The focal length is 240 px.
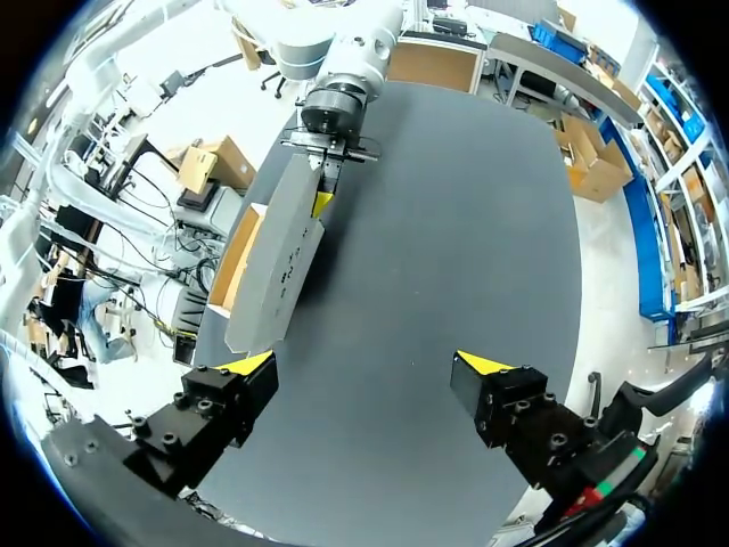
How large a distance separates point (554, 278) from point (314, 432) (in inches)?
19.16

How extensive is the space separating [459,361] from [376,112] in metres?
0.557

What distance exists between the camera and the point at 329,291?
0.369 m

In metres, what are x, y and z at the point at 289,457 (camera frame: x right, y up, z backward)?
(-0.130, -0.308, -0.300)

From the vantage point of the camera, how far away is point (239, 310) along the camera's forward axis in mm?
207

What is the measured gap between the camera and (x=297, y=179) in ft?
0.727

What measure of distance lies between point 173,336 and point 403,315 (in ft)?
5.111

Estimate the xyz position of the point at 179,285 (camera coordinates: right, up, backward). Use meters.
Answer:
(-0.927, -0.057, -0.917)

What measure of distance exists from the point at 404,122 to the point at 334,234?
0.309 m

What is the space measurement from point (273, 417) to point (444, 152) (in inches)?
22.88

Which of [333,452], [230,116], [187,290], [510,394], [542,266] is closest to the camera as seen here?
[510,394]

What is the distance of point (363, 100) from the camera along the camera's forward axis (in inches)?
9.65

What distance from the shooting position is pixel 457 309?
344mm

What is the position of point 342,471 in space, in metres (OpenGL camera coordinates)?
(-0.040, -0.319, -0.290)

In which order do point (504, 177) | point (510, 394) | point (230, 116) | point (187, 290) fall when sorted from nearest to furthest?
point (510, 394) → point (504, 177) → point (187, 290) → point (230, 116)

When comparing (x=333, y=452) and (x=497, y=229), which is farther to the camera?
(x=497, y=229)

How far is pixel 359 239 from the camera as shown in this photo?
1.267ft

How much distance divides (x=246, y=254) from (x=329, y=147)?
0.796 ft

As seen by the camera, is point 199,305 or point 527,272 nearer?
point 527,272

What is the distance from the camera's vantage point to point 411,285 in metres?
0.360

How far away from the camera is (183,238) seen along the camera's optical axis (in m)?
1.010

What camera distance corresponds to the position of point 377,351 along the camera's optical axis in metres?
0.339

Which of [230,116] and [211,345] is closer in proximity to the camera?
[211,345]
